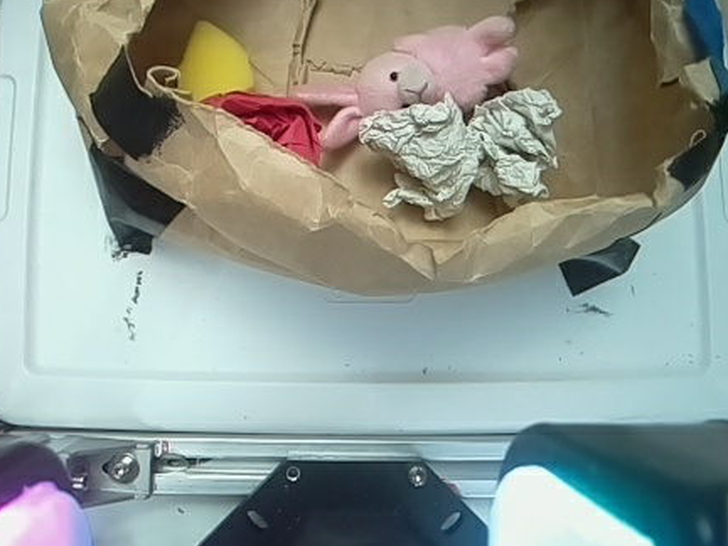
distance from camera to the bunny at [427, 71]: 27.3 cm.
distance from camera to the wad at [469, 147]: 26.5 cm.
distance from camera to the spot at pixel [600, 4]: 31.6 cm.
distance from camera to the spot at pixel [201, 277]: 28.7 cm.
distance from camera to the spot at pixel [368, 86]: 27.5 cm.
distance from camera to the spot at pixel [567, 315]: 31.0 cm.
straight-line distance the spot at pixel [201, 277] to the bunny at [427, 71]: 15.3 cm.
